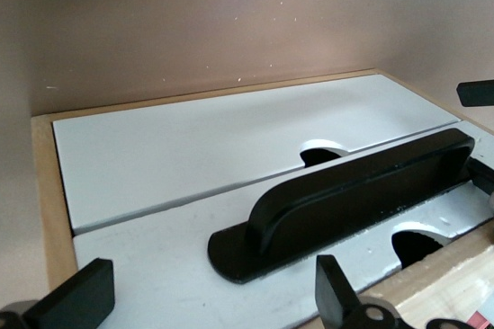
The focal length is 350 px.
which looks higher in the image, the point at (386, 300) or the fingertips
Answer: the fingertips
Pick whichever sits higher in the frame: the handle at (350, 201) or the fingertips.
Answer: the handle at (350, 201)
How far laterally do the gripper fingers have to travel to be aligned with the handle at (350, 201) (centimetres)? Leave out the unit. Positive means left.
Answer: -7.5
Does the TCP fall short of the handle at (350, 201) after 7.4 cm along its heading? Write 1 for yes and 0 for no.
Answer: 0
